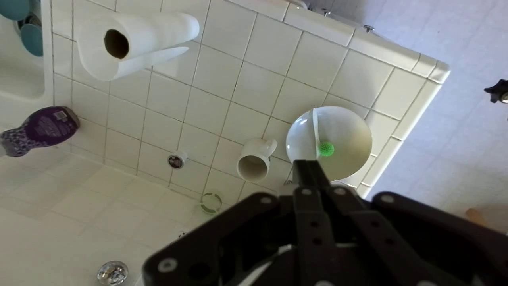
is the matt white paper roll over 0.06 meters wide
Yes.

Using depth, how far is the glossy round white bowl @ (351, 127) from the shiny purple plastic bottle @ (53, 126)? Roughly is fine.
About 0.80 meters.

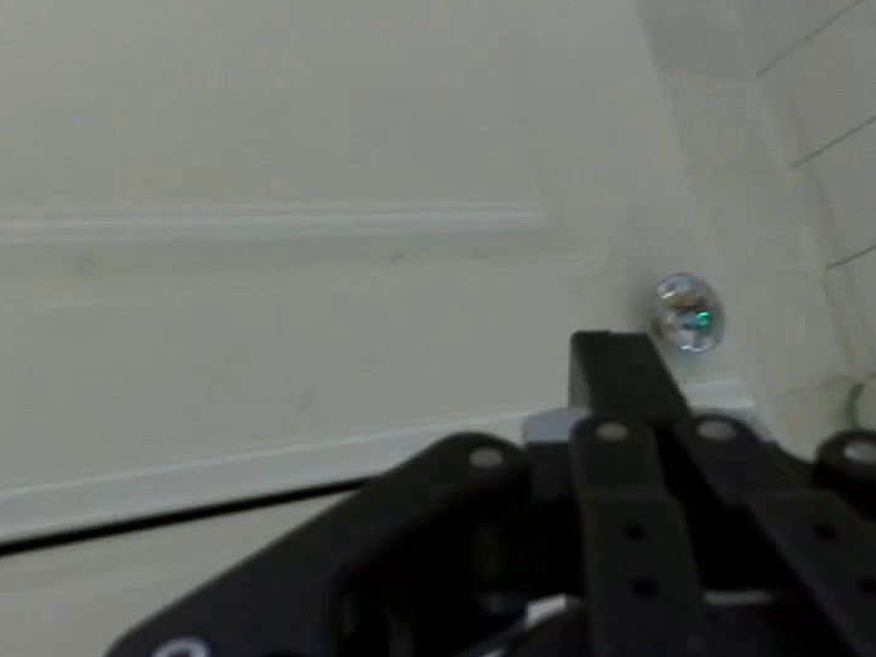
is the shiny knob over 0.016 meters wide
Yes.

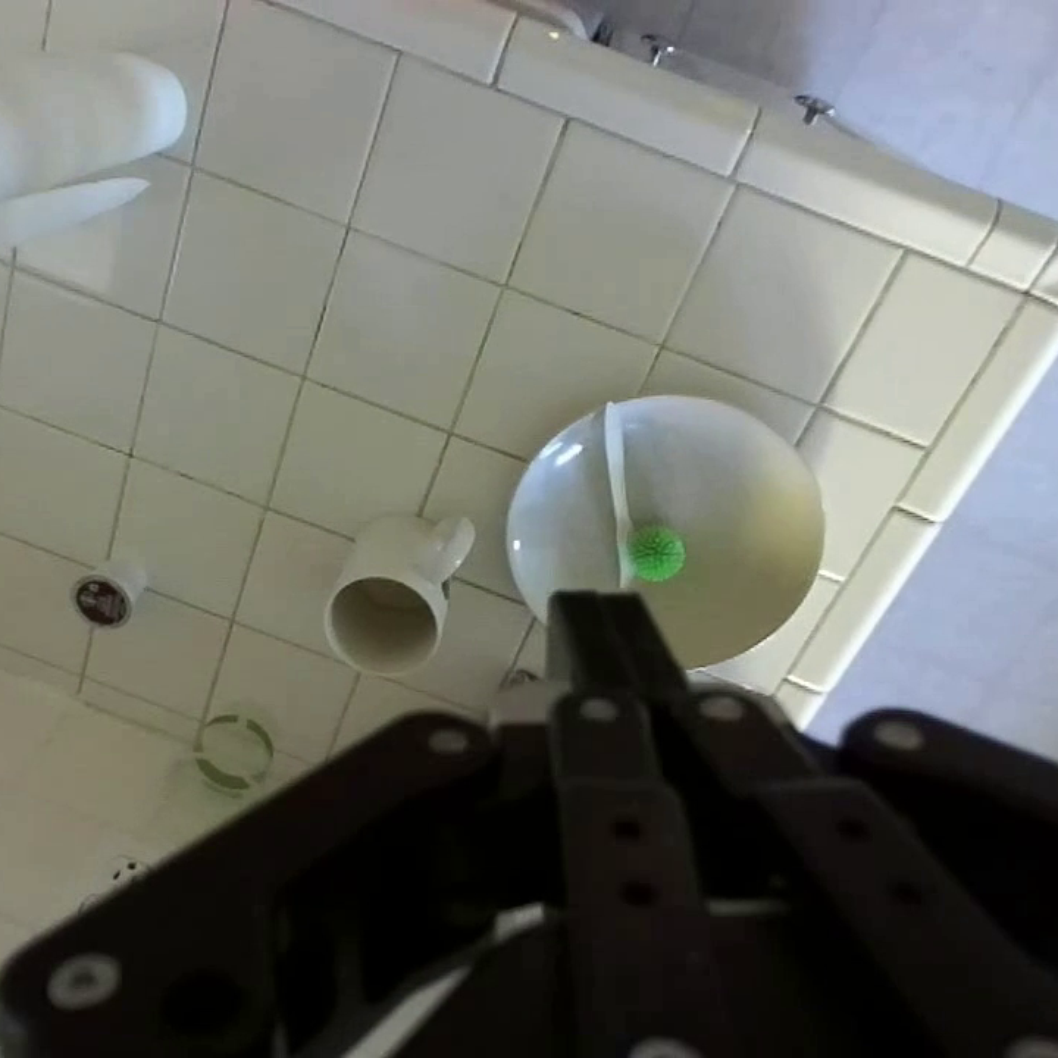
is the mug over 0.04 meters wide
Yes.

